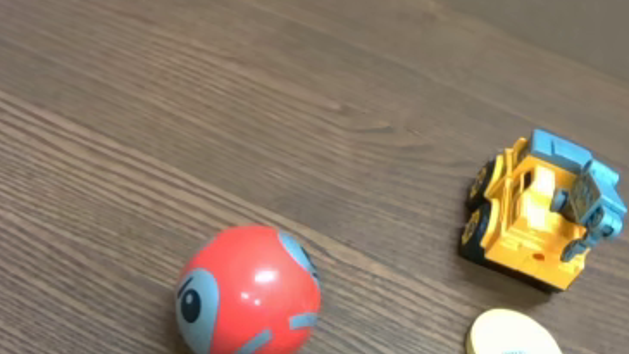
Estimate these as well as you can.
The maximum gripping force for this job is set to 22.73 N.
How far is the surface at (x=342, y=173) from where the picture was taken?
~35.1 centimetres
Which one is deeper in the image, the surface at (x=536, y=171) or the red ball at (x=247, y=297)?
the surface at (x=536, y=171)
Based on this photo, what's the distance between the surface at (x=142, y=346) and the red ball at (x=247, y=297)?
~6.5 centimetres
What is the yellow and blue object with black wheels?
A toy truck.
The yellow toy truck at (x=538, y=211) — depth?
~28.1 centimetres
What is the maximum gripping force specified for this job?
22.73 N
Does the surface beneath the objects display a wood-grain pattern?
Yes, the surface displays a wood-grain pattern.
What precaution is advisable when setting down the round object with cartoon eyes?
Release it gently so it does not roll.
